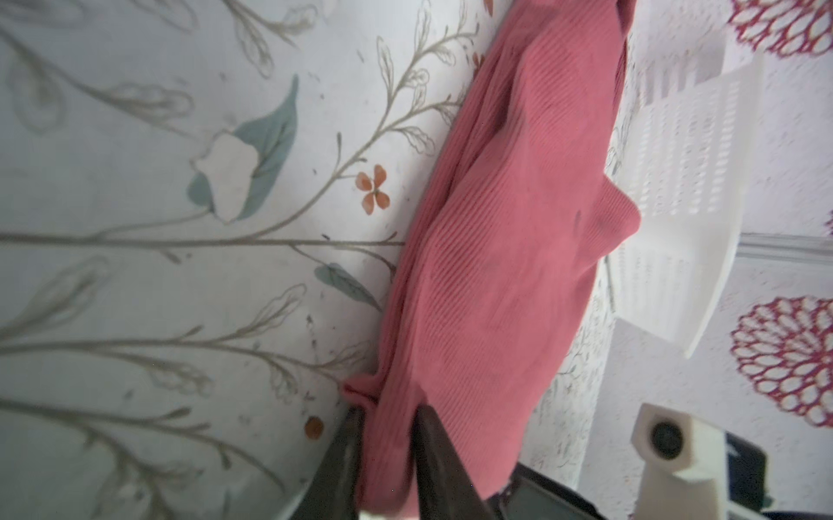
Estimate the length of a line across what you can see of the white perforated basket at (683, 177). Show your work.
Actual size ≈ 33.2 cm
Edge pixels: (655, 334), (697, 84)
Apparent size = √((697 − 655)² + (334 − 84)²) = 254 px
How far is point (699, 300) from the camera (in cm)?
33.0
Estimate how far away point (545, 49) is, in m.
0.124
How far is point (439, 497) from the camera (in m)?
0.061
